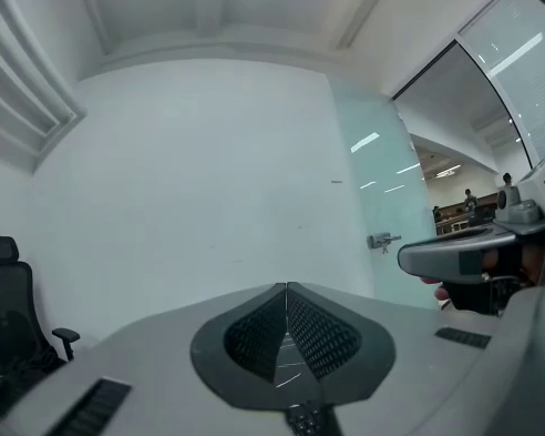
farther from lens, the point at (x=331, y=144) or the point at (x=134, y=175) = The point at (x=331, y=144).
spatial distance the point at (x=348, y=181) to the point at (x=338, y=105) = 66.6 centimetres.
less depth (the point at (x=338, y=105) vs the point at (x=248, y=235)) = The point at (x=248, y=235).
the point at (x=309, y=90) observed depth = 111.6 centimetres.
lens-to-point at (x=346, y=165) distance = 105.8 centimetres.
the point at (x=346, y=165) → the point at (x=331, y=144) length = 18.2 centimetres.
